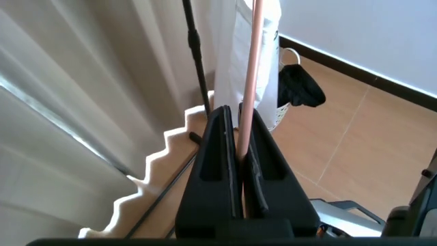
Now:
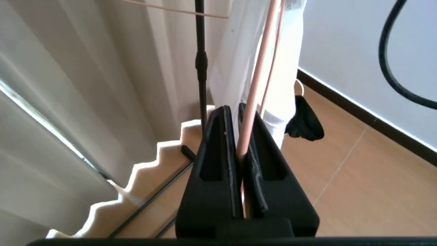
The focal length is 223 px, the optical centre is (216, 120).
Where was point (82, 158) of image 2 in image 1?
[98, 154]
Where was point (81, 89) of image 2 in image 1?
[86, 88]
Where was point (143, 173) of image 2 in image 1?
[156, 163]
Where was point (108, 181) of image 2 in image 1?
[126, 176]
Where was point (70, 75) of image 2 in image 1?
[74, 75]
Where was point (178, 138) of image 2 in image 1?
[183, 125]
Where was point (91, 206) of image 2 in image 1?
[115, 202]
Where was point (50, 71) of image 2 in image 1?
[55, 73]
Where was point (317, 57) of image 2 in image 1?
[309, 26]
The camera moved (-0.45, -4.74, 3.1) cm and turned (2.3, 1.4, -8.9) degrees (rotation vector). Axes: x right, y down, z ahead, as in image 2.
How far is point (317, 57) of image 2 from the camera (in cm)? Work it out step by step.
Same point in image 1: (309, 26)
Lens distortion: small
Without the rotation = (309, 26) rotated by (-2.3, -1.4, 8.9) degrees = (314, 52)
Shift in y = 52 - 57 = -5 px, too small to triangulate
Depth: about 140.1 cm
